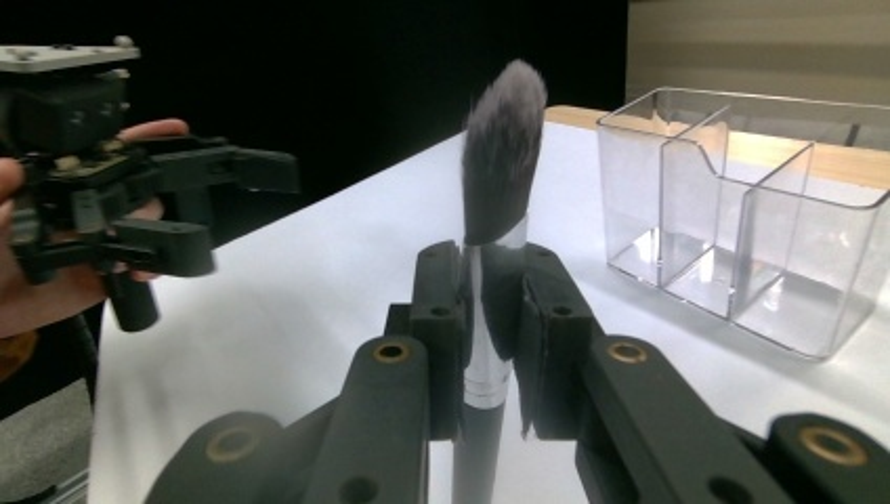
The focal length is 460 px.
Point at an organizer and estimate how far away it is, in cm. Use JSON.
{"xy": [773, 261], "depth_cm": 20.3}
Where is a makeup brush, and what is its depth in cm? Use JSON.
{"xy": [504, 120], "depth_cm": 6.9}
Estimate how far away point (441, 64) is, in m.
0.93
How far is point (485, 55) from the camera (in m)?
0.98
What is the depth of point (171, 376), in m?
0.32
